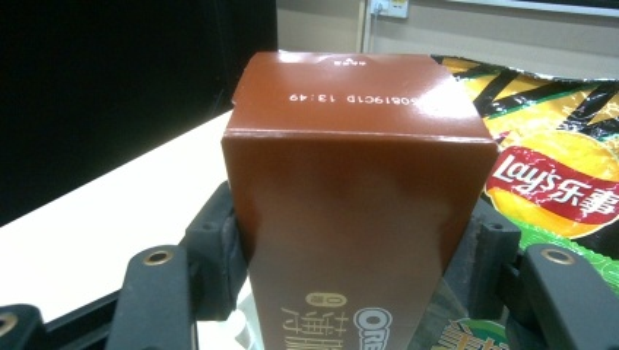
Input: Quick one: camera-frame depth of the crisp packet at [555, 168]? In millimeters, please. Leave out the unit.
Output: 161
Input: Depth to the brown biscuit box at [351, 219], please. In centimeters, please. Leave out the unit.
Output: 7.4
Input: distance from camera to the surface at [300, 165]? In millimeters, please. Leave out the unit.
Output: 65
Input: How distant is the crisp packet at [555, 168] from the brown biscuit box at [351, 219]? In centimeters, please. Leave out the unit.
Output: 14.5
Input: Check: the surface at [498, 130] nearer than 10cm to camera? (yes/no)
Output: no
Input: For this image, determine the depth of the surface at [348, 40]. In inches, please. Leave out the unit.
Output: 63.1
